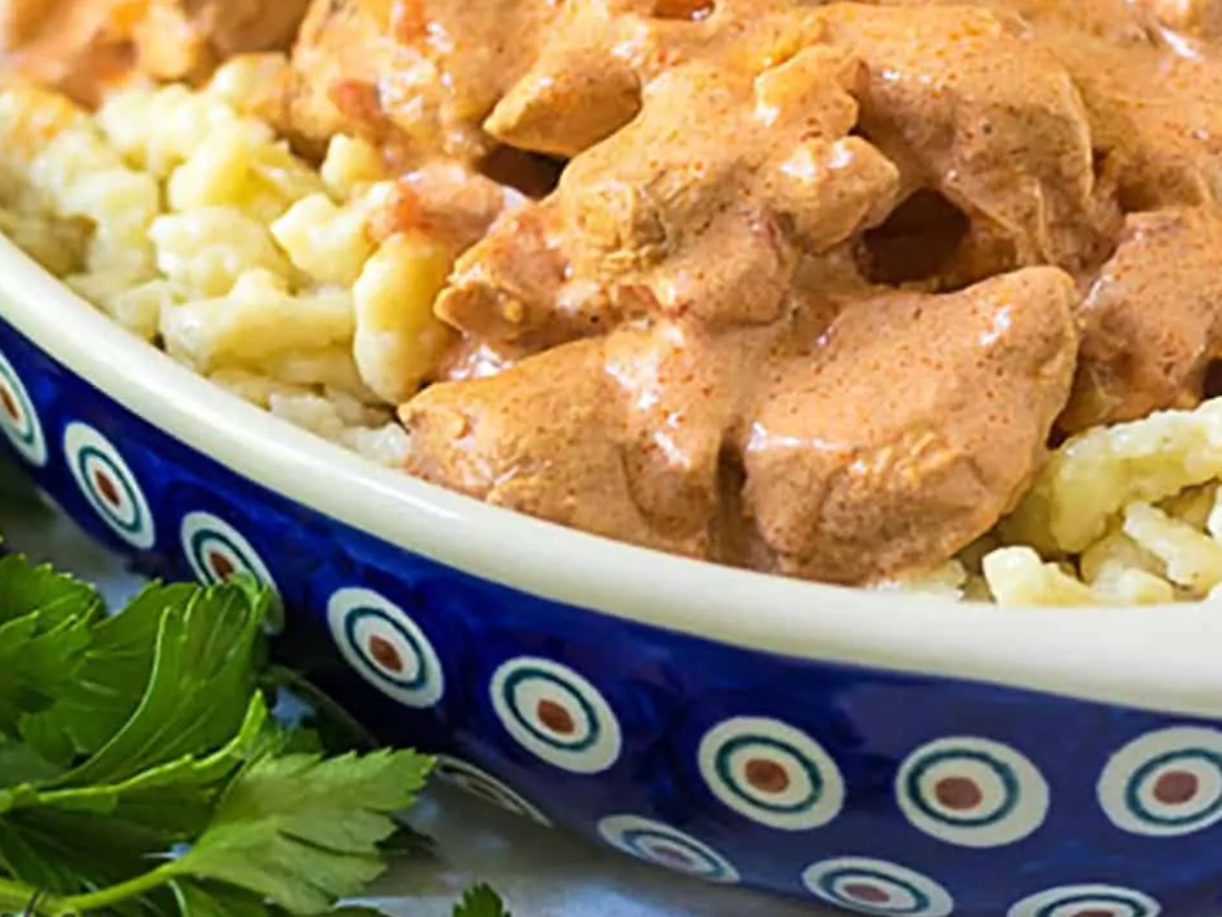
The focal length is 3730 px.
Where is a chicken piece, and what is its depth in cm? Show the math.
Location: (684, 209)
Edges: (447, 320), (854, 122)
Size in pixels = √((854 − 447)² + (320 − 122)²) = 453 px
Actual size ≈ 5.3 cm
Depth = focal length × actual size / size in pixels = 3730 × 5.3 / 453 = 43.6 cm
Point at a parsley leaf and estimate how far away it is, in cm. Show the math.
Location: (308, 826)
Edges: (180, 872), (432, 766)
Size in pixels = √((432 − 180)² + (872 − 766)²) = 273 px
Actual size ≈ 3.0 cm
Depth = focal length × actual size / size in pixels = 3730 × 3.0 / 273 = 41.0 cm
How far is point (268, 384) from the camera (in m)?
0.464
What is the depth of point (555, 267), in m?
0.446
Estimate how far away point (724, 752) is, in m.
0.413
